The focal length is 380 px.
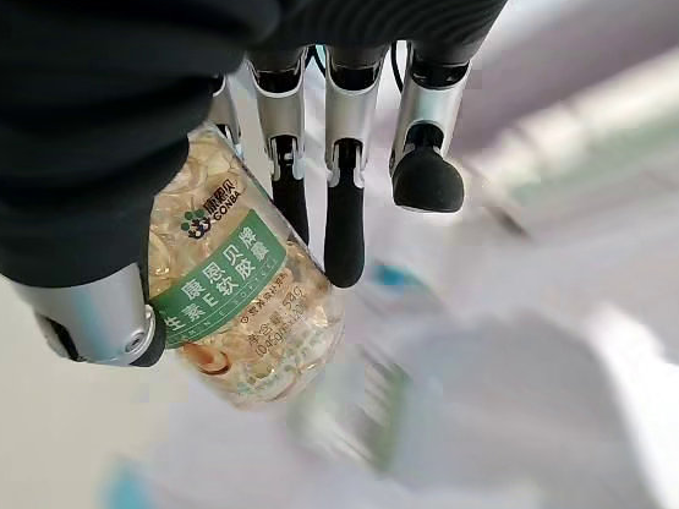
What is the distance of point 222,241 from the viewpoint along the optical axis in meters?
0.09

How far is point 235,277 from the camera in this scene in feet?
0.31

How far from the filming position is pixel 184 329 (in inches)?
3.59

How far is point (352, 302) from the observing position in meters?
0.29

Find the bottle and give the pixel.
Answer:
[240, 301]

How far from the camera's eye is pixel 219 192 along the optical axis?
92 mm
